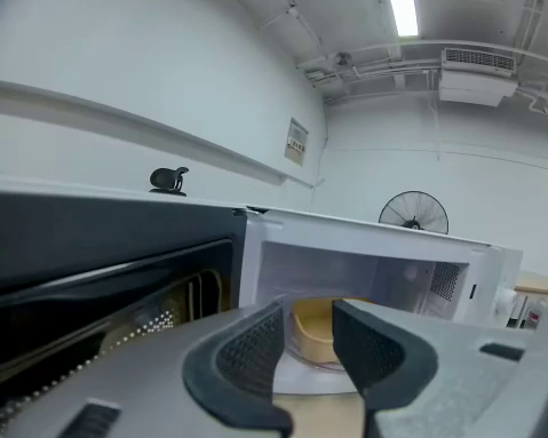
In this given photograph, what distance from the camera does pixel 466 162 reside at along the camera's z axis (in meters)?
1.360

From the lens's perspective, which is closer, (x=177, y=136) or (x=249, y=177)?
(x=177, y=136)

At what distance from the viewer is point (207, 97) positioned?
4.369ft

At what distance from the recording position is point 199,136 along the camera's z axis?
1.382 metres

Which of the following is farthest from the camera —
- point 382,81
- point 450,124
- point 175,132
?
point 382,81

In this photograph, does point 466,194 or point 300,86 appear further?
point 300,86

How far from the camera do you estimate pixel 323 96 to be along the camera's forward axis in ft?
8.550

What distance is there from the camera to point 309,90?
2.301 m

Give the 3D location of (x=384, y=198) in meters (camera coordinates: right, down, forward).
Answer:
(1.570, -0.303, 2.120)

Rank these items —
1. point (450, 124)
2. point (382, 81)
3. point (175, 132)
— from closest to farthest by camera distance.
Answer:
point (175, 132)
point (450, 124)
point (382, 81)

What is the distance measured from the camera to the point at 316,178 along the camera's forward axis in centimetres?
287.5

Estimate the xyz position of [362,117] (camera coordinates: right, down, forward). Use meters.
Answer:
(1.404, -1.734, 2.375)

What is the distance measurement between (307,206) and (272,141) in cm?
124.9

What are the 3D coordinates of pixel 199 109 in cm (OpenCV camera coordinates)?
(-66.3, -91.8, 131.5)

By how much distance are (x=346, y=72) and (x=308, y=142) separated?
1.217 metres

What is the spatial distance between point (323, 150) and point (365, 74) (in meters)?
1.413

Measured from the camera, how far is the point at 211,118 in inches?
55.57

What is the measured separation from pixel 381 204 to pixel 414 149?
0.970 m

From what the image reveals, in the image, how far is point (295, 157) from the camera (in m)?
2.389

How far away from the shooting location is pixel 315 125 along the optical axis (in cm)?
259.4

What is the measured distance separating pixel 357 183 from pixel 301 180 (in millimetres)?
876

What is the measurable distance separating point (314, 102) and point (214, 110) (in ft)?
5.962

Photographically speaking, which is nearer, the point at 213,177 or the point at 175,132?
the point at 175,132
